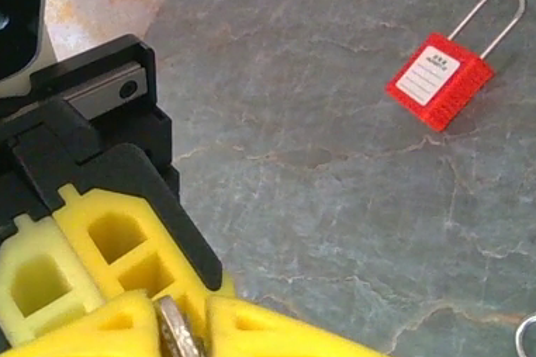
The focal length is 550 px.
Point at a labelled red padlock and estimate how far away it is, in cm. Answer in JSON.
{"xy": [439, 80], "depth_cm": 30.5}
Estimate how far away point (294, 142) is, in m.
0.40
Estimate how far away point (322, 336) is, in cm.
7.5
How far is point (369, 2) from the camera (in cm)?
40.5
